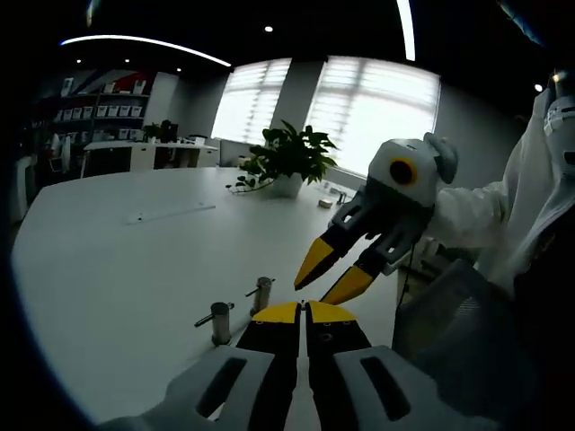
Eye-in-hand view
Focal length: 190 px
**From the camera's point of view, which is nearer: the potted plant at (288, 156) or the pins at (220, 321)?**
The pins.

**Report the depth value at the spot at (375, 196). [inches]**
7.5in.

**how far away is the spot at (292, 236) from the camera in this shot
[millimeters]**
519mm.

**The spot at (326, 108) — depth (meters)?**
2.377m.

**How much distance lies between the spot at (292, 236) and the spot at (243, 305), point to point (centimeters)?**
28.6cm.

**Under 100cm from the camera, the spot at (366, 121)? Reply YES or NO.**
NO.

